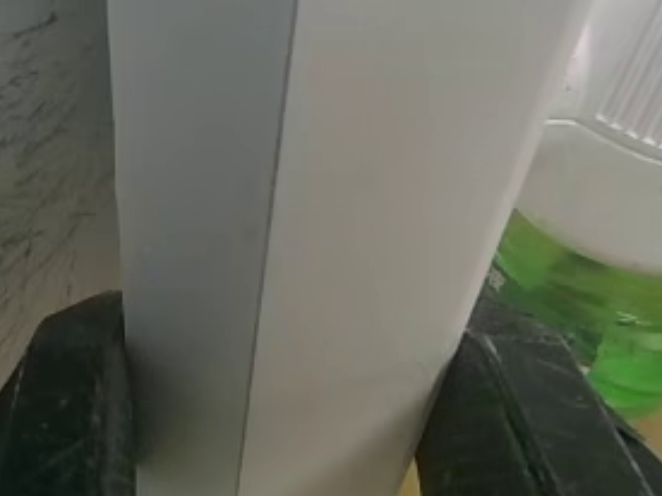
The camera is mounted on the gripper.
the point at 303,111 distance from viewpoint - 6.2 centimetres.
the point at 456,224 to the point at 65,365 straight line - 3.4 centimetres.
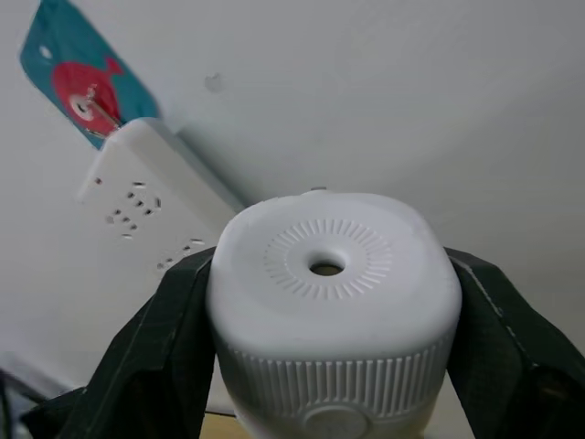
the round white mosquito repellent heater near 334,302 distance from viewpoint - 7.3 centimetres.
the point at 141,105 to the round white mosquito repellent heater near 334,302 straight line - 18.8 centimetres.
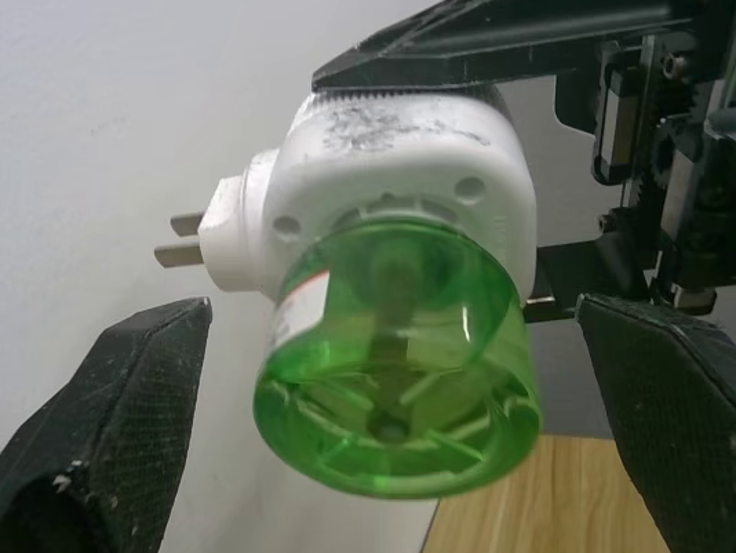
the green liquid bottle near 393,371 distance from viewpoint - 7.5 centimetres.
the point at 403,353 to the green liquid bottle near 393,371 straight line - 0.4 centimetres.
